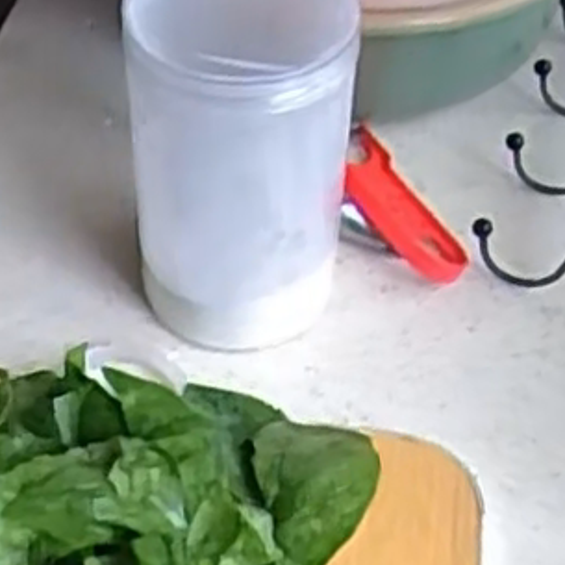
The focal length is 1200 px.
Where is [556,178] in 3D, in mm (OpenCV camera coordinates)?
(131, -50, 581)

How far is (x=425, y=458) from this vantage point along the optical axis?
45.8 cm

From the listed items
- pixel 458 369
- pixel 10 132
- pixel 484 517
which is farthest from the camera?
pixel 10 132

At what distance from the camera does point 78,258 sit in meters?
0.53

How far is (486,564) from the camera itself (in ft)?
1.48

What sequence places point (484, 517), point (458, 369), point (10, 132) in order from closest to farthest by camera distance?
point (484, 517)
point (458, 369)
point (10, 132)

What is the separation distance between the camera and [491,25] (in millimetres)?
570

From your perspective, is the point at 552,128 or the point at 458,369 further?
the point at 552,128

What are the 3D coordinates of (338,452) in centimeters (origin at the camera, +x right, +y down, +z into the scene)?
(2.0, 6.2, 44.7)

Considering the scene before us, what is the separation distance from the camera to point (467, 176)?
22.60 inches

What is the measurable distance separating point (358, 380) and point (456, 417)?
4.2 cm

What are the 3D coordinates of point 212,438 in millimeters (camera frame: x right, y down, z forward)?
(-26, 56, 442)

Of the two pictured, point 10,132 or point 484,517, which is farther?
point 10,132

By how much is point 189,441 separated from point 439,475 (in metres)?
0.10

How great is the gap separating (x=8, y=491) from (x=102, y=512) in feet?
0.11

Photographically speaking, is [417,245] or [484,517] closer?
[484,517]

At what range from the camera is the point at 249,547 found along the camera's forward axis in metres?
0.41

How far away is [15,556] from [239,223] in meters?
0.14

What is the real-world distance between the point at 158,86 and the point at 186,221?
67mm

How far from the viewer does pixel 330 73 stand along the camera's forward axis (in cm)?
40.6

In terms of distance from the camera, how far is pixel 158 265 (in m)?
0.49

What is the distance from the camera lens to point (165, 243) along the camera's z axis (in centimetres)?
48.0

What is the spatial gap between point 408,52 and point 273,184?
0.474ft
